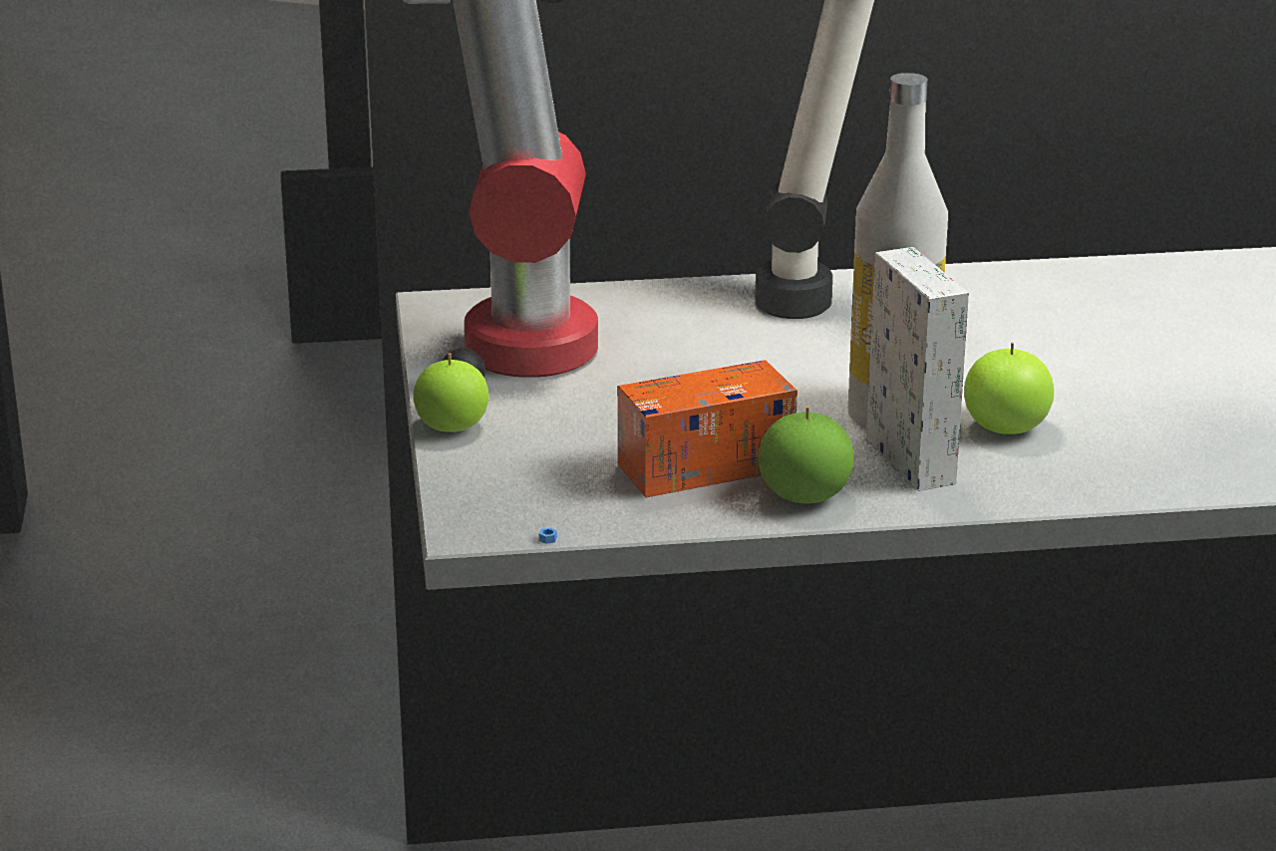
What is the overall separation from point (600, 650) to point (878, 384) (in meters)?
0.931

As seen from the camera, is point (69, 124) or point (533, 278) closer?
point (533, 278)

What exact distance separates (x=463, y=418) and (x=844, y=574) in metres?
0.923

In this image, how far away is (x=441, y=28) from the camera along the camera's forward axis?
8.389 ft

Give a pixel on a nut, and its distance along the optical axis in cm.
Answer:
(547, 535), 195.1 cm

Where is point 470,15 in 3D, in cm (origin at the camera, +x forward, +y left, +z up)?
(210.1, 14.1, 34.4)

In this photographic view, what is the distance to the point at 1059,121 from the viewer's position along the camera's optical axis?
2693mm

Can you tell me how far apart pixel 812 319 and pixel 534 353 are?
11.26 inches

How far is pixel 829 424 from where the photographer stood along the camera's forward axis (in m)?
1.990

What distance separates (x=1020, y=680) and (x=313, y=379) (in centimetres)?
156.4

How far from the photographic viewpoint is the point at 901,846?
3.003 meters

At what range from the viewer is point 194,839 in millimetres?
3015

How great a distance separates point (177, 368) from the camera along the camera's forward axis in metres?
4.192

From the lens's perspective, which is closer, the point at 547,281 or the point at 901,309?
the point at 901,309

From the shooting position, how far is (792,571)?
2904mm

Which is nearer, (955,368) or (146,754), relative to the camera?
(955,368)

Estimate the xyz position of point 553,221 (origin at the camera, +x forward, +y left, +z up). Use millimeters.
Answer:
(2158, 73, 176)

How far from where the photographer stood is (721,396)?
201.9 cm
